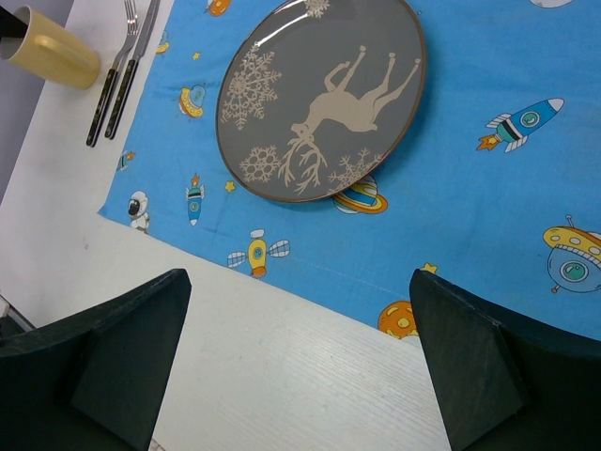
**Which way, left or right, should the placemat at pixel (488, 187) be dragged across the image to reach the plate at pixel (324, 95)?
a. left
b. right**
a

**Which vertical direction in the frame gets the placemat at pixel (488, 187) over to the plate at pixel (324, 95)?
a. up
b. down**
a

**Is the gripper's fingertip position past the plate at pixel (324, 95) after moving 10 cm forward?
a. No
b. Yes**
a

